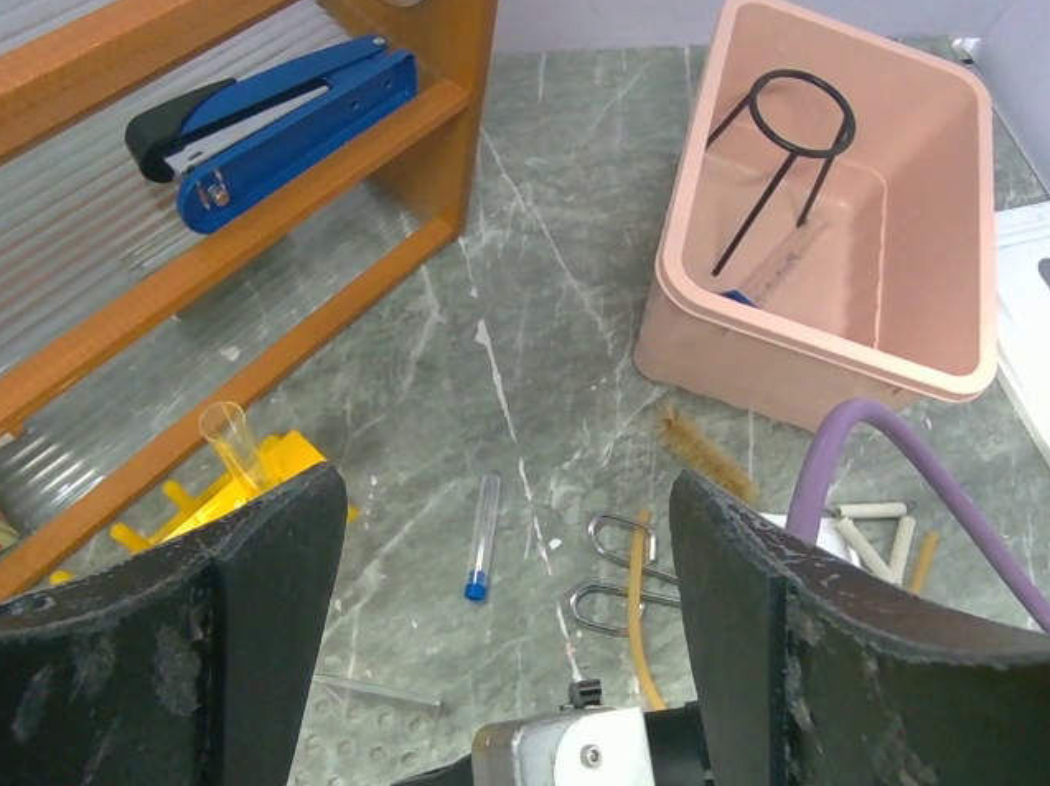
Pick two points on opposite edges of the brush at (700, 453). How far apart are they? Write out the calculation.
Real size ≈ 9.1 cm
Edges: (659, 416), (753, 501)
Size in pixels = sqrt((753 - 659)^2 + (501 - 416)^2) = 127 px
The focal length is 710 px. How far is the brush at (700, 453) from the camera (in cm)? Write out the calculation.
Depth = focal length * real size / size in pixels = 710 * 9.1 / 127 = 50.9 cm
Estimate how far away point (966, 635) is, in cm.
6.5
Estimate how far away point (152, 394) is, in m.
0.473
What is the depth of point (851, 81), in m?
0.556
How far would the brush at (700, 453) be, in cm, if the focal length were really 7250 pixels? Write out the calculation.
Depth = focal length * real size / size in pixels = 7250 * 9.1 / 127 = 519.5 cm
